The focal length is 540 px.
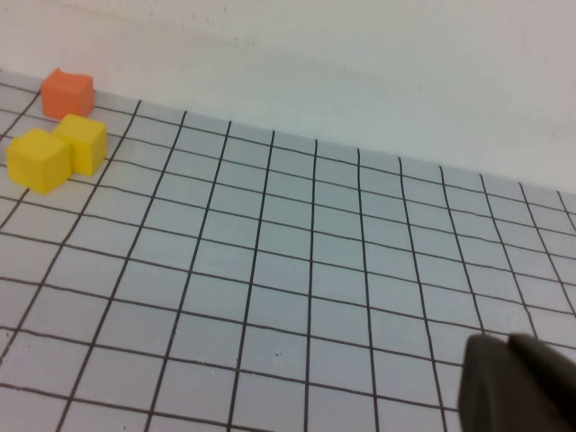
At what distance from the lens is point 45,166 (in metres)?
0.434

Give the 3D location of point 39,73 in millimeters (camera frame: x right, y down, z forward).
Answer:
(-254, -159, 566)

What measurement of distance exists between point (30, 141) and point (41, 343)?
17.3 centimetres

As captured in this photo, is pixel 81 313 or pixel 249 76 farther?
pixel 249 76

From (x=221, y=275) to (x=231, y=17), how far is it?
0.834 ft

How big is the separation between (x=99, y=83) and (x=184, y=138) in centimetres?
11.0

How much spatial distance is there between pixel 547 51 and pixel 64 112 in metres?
0.469

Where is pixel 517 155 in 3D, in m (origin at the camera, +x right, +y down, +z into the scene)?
(0.257, -0.081, 0.614)

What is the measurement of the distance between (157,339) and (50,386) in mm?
71

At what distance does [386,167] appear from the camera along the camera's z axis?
1.980ft

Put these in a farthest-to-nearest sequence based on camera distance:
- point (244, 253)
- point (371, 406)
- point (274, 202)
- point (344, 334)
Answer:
point (274, 202) → point (244, 253) → point (344, 334) → point (371, 406)

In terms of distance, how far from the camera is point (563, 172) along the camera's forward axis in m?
0.628

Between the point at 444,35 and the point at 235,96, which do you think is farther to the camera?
the point at 235,96

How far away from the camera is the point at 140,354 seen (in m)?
0.365

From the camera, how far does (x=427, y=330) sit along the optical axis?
1.440 feet

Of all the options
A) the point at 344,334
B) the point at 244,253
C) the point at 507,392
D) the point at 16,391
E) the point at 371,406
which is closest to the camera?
the point at 507,392

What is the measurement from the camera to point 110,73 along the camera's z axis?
56.3 centimetres

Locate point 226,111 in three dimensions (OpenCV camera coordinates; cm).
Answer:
(-6.4, -12.6, 58.8)

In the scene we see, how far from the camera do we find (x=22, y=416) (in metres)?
0.318

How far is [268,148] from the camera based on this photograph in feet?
1.901

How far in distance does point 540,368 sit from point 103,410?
0.962ft

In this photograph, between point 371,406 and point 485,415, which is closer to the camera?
point 485,415

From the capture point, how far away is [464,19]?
51.5 centimetres
